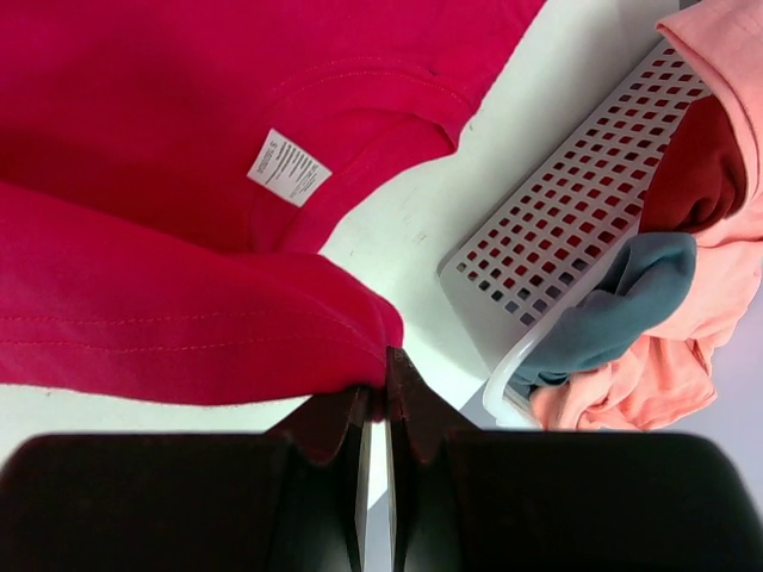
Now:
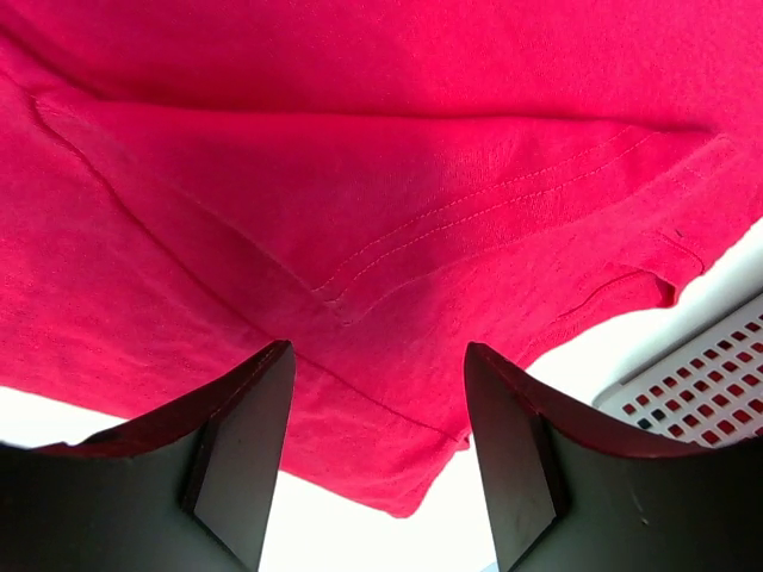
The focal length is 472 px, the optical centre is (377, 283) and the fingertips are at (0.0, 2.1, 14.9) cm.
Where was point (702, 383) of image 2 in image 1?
[507, 238]
